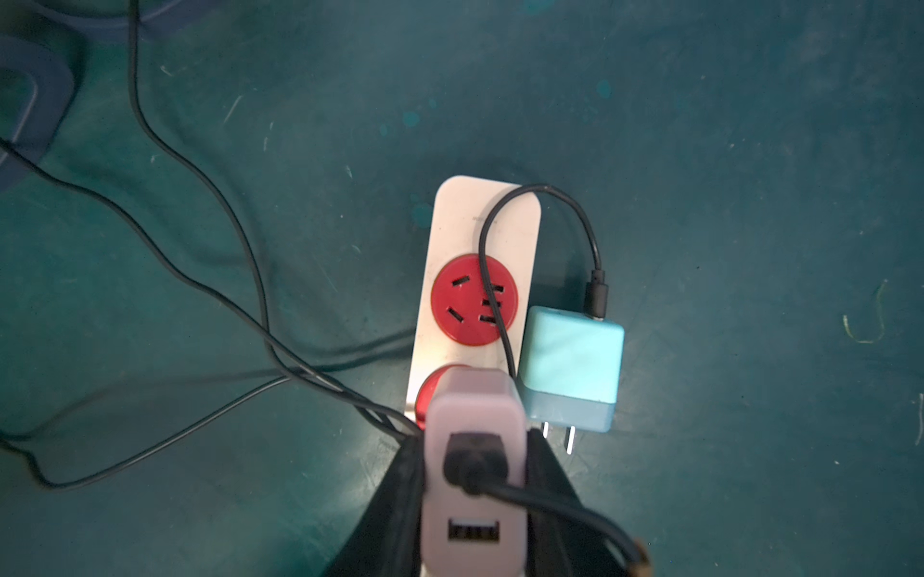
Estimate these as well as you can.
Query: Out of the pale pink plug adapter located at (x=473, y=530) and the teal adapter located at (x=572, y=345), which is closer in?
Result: the pale pink plug adapter
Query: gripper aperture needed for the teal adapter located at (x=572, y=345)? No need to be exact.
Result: ~4cm
